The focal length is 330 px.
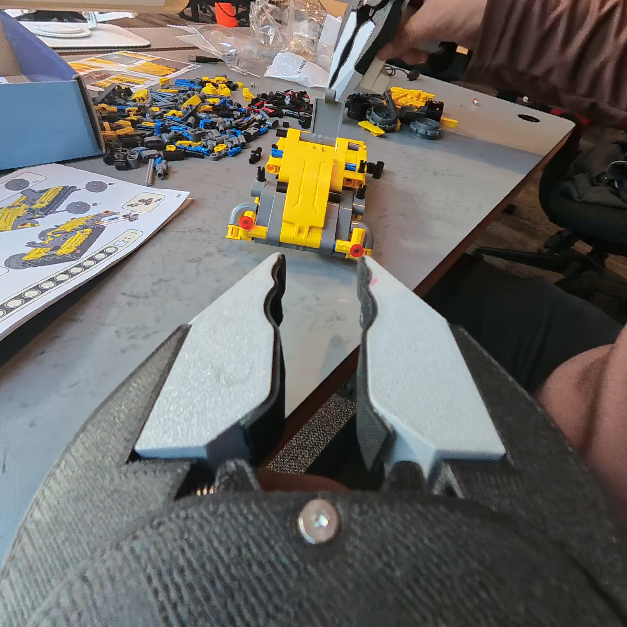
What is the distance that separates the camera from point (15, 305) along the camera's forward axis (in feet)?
0.497

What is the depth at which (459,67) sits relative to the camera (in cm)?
34.5

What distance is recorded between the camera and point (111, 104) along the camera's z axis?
0.340 metres

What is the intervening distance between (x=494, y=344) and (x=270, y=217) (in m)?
0.257

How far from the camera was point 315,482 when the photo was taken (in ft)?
0.402

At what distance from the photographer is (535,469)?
0.201 feet

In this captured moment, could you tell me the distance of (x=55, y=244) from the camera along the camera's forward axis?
0.191m

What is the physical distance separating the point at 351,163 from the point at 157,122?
231mm

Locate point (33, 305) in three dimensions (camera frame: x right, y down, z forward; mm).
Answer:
(-125, -5, 153)

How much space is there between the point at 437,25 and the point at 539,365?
0.347 metres

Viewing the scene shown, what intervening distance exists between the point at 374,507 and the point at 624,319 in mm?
799

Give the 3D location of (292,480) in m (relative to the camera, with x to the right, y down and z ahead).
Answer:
(-0.007, 0.058, 0.123)

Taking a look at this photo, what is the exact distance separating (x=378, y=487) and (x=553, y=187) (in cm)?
102.0

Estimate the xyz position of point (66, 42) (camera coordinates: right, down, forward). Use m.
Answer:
(-0.366, -0.405, 0.474)

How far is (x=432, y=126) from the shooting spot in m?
0.377

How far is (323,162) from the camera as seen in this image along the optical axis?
0.196m

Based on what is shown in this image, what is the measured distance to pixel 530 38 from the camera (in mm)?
289

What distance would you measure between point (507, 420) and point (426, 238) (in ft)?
0.650
